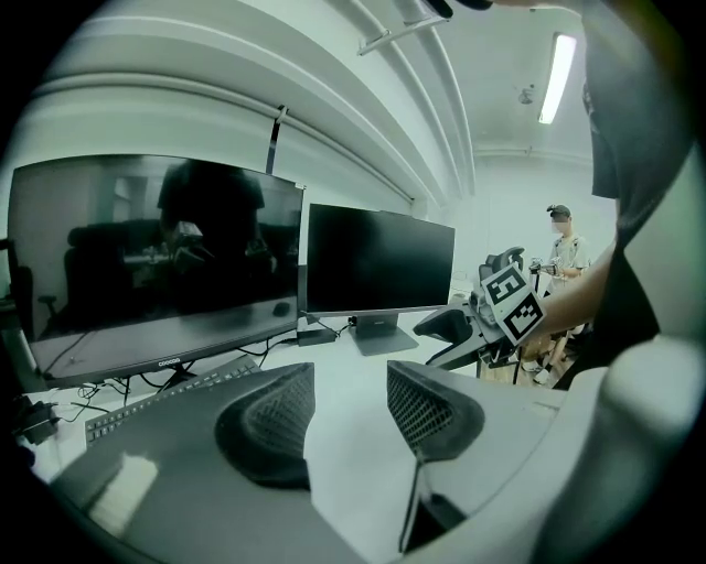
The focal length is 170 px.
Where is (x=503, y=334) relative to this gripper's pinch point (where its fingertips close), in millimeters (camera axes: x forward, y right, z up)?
(62, 194, -18)

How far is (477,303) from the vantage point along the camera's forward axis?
221 millimetres

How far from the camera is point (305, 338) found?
1.682 feet

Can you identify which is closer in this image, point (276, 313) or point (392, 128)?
point (276, 313)

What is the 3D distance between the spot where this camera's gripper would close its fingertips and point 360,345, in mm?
455

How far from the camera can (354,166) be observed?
1071 mm

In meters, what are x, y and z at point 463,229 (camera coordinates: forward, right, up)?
(2.388, 1.837, 0.851)

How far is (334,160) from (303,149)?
0.237 metres

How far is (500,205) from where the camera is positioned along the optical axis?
202.5cm

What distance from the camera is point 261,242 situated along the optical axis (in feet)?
1.042

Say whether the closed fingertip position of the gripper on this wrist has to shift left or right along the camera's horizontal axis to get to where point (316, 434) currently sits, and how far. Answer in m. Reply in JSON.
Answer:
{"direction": "left", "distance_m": 0.073}

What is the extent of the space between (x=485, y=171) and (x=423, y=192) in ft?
5.484

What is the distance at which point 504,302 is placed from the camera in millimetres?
170

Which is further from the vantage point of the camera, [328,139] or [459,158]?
[459,158]

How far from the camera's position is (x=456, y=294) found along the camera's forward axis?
4.280 feet

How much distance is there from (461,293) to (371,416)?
1.482 metres

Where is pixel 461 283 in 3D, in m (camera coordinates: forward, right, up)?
(1.879, 1.373, -0.033)

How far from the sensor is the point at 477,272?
2328 mm

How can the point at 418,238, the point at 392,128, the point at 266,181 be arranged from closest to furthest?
the point at 266,181 → the point at 418,238 → the point at 392,128

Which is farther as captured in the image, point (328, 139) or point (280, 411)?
point (328, 139)

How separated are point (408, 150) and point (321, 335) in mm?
1576

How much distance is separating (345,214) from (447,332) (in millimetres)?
386

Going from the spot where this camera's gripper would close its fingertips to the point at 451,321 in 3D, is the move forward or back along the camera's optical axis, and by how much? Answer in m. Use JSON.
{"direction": "forward", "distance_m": 0.161}

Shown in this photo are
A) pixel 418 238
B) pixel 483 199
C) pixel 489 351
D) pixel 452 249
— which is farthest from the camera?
pixel 483 199

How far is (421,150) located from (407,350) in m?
1.707

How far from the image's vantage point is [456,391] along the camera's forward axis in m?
0.060

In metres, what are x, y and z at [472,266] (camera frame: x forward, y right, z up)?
(2.362, 1.953, 0.245)
